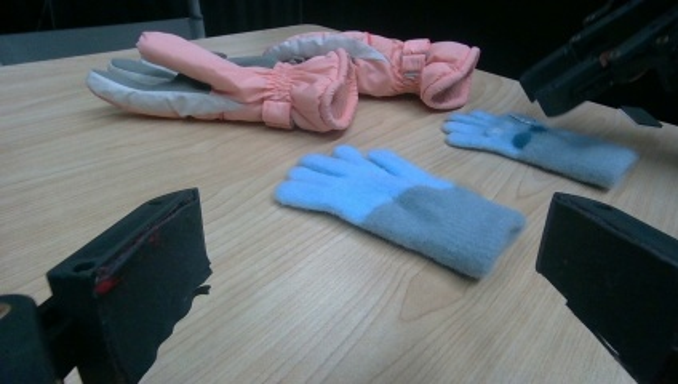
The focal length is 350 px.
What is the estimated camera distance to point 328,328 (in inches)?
5.55

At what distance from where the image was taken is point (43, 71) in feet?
1.186

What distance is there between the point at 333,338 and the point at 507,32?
496mm

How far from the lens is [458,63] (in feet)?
0.997

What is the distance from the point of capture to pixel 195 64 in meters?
0.255

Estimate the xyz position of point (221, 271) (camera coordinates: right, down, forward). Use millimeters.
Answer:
(-55, 37, 162)

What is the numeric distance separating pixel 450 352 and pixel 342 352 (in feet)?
0.138

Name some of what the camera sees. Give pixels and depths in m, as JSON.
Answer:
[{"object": "grey palm", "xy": [197, 103], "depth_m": 0.268}]

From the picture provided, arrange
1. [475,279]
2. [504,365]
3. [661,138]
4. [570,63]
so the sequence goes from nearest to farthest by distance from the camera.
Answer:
[504,365] < [475,279] < [570,63] < [661,138]

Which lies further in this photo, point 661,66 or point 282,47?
point 282,47

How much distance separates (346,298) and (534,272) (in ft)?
0.314

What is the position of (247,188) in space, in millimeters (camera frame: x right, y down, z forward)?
(-57, -3, 215)

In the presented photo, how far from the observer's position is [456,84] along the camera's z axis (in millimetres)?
307

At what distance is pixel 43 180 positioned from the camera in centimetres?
21.0

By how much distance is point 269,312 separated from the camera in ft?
0.477

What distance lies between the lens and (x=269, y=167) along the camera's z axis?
23.5 cm

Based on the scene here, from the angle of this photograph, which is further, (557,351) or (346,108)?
(346,108)

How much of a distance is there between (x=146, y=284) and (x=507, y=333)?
138mm
